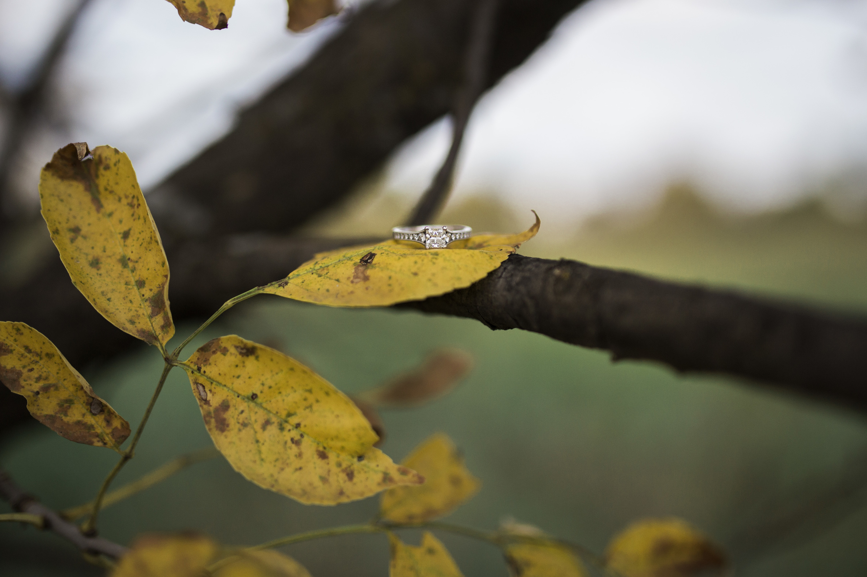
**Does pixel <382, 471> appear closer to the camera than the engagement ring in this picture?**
yes

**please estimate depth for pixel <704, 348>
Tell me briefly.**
Pixel <704, 348> lies at roughly 9.8 centimeters from the camera.

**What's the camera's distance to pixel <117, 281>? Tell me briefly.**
The estimated depth of pixel <117, 281> from the camera is 11.5 centimeters.

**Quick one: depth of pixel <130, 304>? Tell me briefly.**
Pixel <130, 304> lies at roughly 11.5 centimeters from the camera.

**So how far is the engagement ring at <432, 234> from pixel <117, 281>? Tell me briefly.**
Measured in 3D, the distance from the engagement ring at <432, 234> to pixel <117, 281> is 7.5 centimeters.

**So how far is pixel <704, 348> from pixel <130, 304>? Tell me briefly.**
Pixel <130, 304> lies at a distance from pixel <704, 348> of about 10.2 centimeters.

